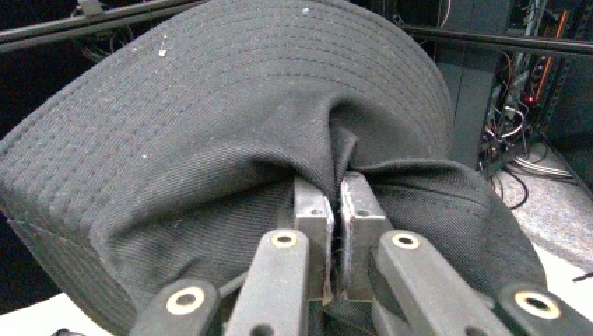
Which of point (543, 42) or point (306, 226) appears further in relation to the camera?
point (543, 42)

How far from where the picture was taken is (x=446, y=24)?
117.1cm

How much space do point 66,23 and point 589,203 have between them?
6.555ft

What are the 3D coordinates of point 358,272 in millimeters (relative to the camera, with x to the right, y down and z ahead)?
(17, 28, 80)

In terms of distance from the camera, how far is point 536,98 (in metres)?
1.534

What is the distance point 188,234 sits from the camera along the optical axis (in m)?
0.094

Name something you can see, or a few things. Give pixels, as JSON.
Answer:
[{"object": "crown fabric", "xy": [336, 150]}, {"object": "stitched brim", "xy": [210, 84]}]

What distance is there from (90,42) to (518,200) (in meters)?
1.758

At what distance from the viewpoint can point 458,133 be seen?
4.447 ft

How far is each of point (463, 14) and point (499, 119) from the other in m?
0.599

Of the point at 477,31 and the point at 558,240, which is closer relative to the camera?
the point at 477,31

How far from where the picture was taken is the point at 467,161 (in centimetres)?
137.4

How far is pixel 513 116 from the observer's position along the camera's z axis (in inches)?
58.87

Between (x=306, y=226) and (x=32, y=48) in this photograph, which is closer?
(x=306, y=226)

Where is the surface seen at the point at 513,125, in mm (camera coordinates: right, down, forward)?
(1072, -209, 1483)

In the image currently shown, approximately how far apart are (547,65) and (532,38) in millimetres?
750

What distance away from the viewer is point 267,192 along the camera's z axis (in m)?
0.094

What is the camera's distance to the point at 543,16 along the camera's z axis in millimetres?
1385
